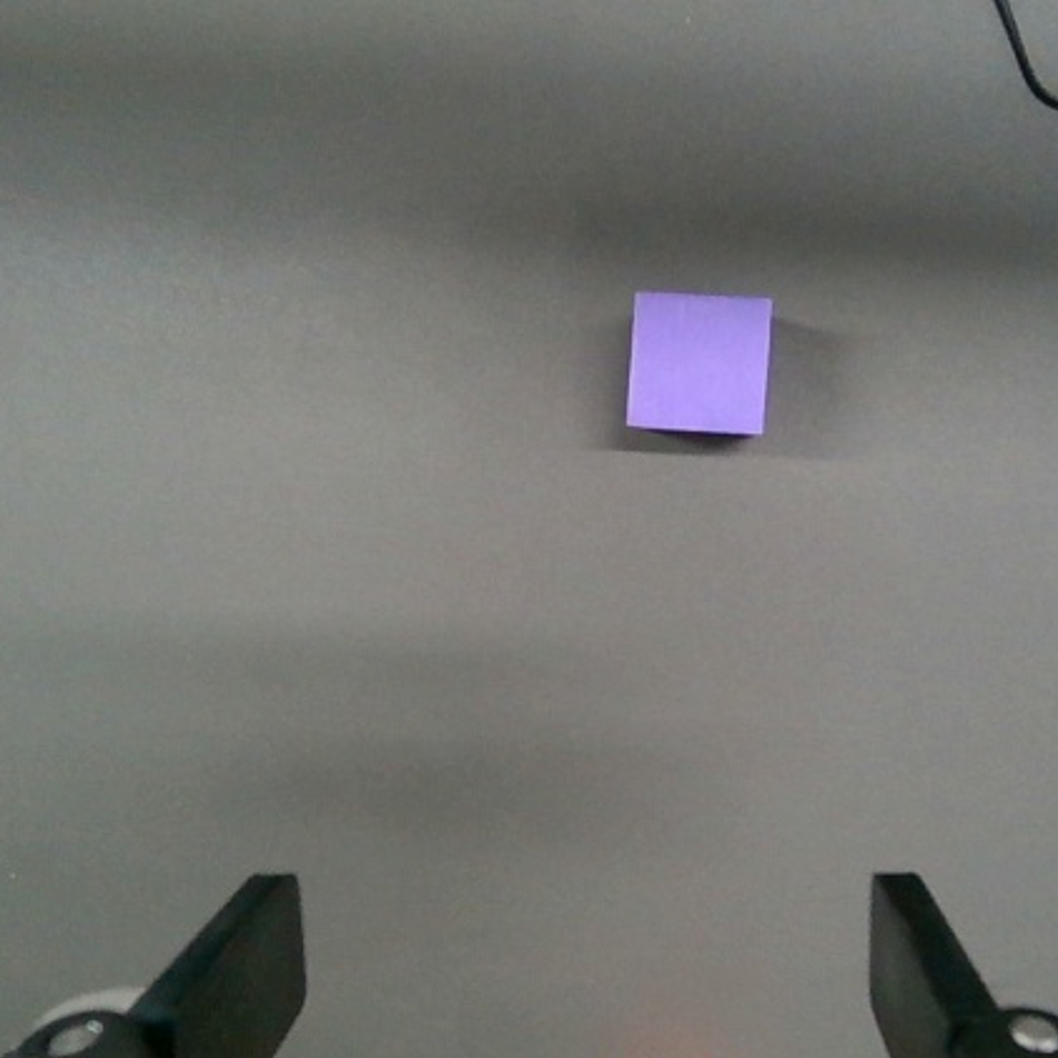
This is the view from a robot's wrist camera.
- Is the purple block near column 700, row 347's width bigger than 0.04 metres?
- yep
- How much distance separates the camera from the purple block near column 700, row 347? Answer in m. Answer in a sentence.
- The picture puts the purple block near column 700, row 347 at a depth of 0.435 metres.
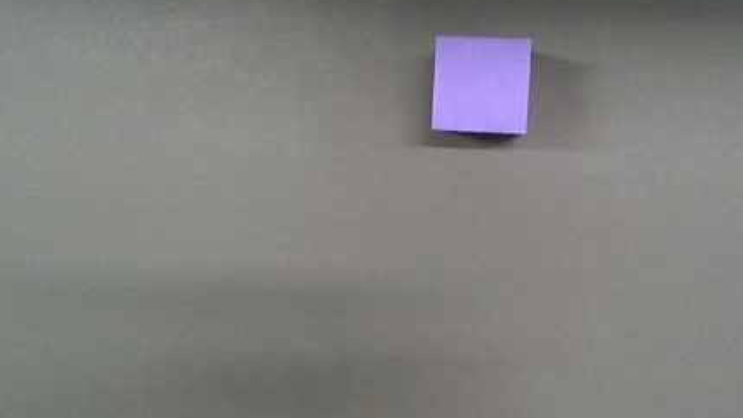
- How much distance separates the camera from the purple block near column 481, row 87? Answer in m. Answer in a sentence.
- The picture puts the purple block near column 481, row 87 at a depth of 0.436 metres.
